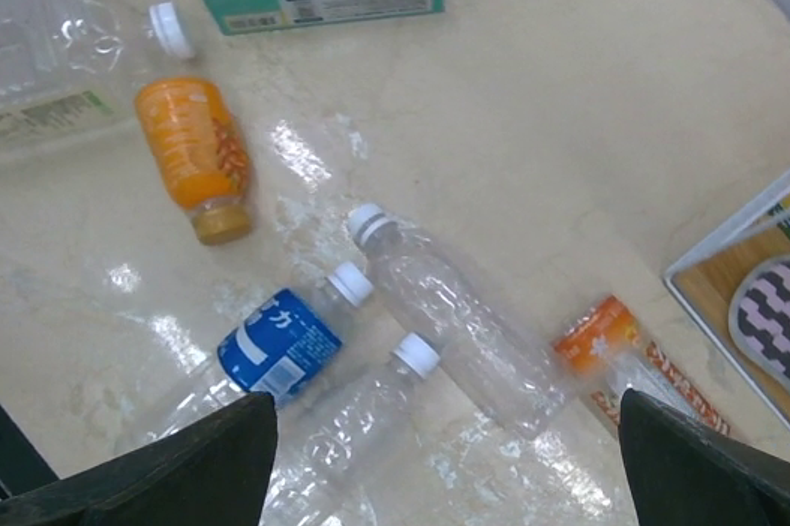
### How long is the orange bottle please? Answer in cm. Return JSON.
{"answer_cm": 12.0}

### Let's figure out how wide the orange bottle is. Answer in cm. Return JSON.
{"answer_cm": 6.2}

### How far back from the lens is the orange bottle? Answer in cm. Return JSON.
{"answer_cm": 42.2}

